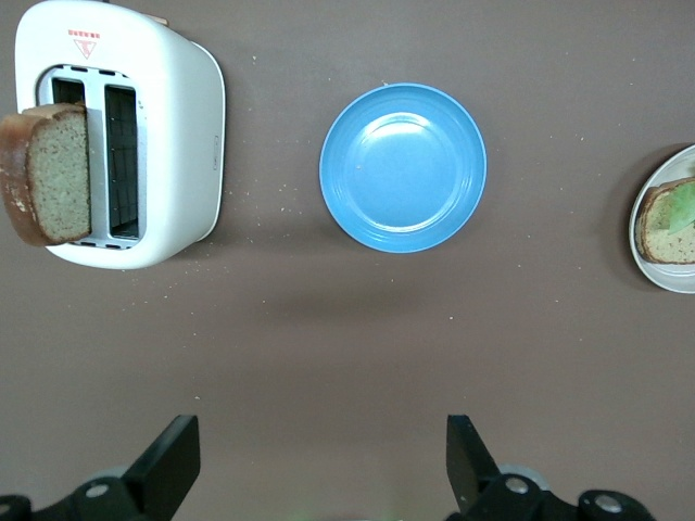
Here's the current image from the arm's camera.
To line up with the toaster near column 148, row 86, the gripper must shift left.
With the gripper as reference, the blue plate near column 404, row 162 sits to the right.
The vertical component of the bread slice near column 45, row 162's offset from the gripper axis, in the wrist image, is 4.9 inches up.
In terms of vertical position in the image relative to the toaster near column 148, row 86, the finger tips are further down.
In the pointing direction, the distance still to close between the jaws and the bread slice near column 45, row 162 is 6.0 inches.
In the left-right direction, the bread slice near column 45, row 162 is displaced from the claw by 8.4 inches left.
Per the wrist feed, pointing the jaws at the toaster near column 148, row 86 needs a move up.
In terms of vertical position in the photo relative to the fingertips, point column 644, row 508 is further down.
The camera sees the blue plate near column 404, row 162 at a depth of 20.2 inches.
